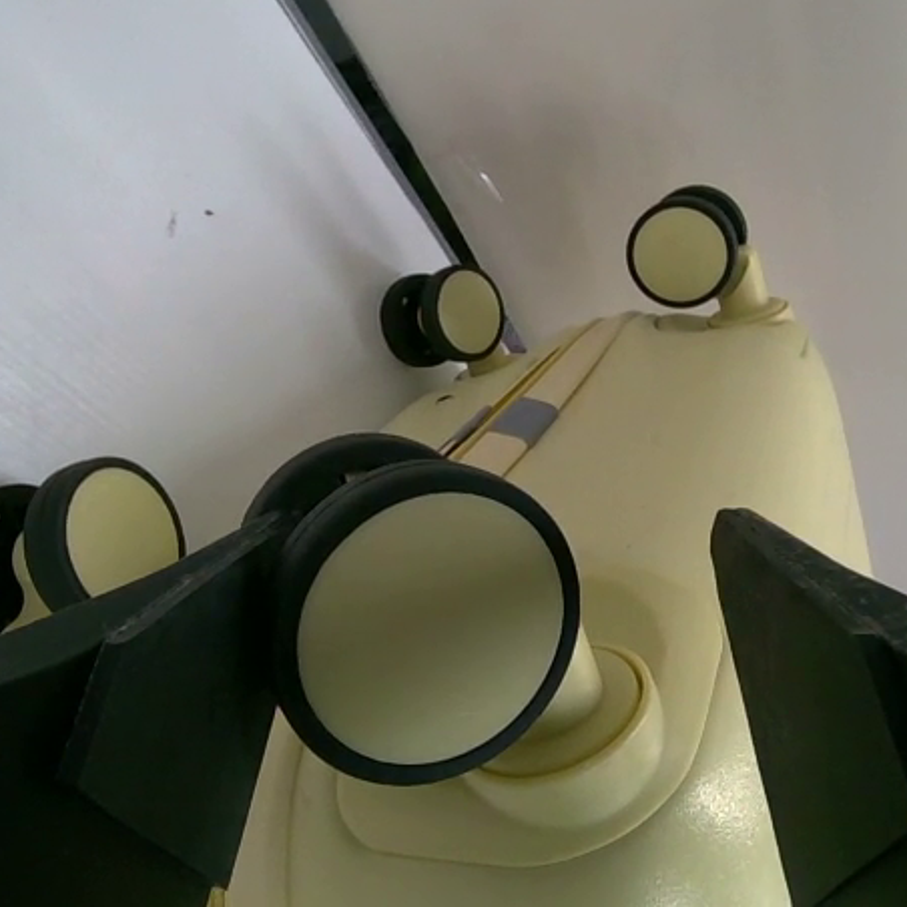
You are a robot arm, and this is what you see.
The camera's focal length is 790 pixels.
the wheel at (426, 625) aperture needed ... 5 cm
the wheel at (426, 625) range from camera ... 12 cm
